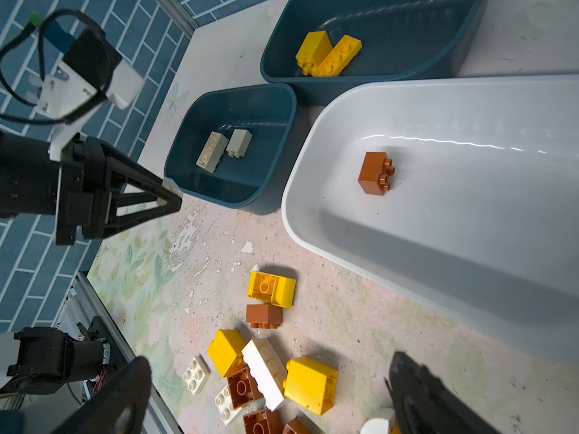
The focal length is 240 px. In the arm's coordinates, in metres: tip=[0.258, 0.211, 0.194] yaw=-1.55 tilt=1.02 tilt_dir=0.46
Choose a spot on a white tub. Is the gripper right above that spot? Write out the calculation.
White tub: at (482, 235)
Where the gripper would land: (373, 351)
Gap right in the image ≈ 0.104 m
Gap up in the image ≈ 0.084 m
Image right, in the arm's axes = (cos(yaw), sin(yaw)) = (cos(-1.55), sin(-1.55)) = (0.021, -1.000)
Image up, in the arm's axes = (-sin(yaw), cos(yaw)) = (1.000, 0.021)
Move = gap right × image right + gap up × image up = 0.104 × (0.021, -1.000) + 0.084 × (1.000, 0.021) = (0.086, -0.102) m
Target = tip + move = (0.258, 0.211) + (0.086, -0.102) = (0.344, 0.109) m
Length of the move = √(0.086² + (-0.102)²) = 0.133 m
Lined up (within 0.02 m)? 0.133 ≥ 0.02, so no
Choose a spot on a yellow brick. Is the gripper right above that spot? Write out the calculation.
Yellow brick: at (311, 380)
Where the gripper would land: (373, 351)
Gap right in the image ≈ -0.050 m
Gap up in the image ≈ -0.022 m
Image right, in the arm's axes = (cos(yaw), sin(yaw)) = (cos(-1.55), sin(-1.55)) = (0.021, -1.000)
Image up, in the arm's axes = (-sin(yaw), cos(yaw)) = (1.000, 0.021)
Move = gap right × image right + gap up × image up = -0.050 × (0.021, -1.000) + (-0.022) × (1.000, 0.021) = (-0.023, 0.050) m
Target = tip + move = (0.258, 0.211) + (-0.023, 0.050) = (0.235, 0.261) m
Length of the move = √((-0.023)² + 0.050²) = 0.055 m
Lined up (within 0.02 m)? 0.055 ≥ 0.02, so no
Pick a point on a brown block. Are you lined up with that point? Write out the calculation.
Brown block: at (376, 169)
Where the gripper would land: (373, 351)
Gap right in the image ≈ 0.039 m
Gap up in the image ≈ 0.154 m
Image right, in the arm's axes = (cos(yaw), sin(yaw)) = (cos(-1.55), sin(-1.55)) = (0.021, -1.000)
Image up, in the arm's axes = (-sin(yaw), cos(yaw)) = (1.000, 0.021)
Move = gap right × image right + gap up × image up = 0.039 × (0.021, -1.000) + 0.154 × (1.000, 0.021) = (0.155, -0.036) m
Target = tip + move = (0.258, 0.211) + (0.155, -0.036) = (0.413, 0.175) m
Length of the move = √(0.155² + (-0.036)²) = 0.159 m
Lined up (within 0.02 m)? 0.159 ≥ 0.02, so no
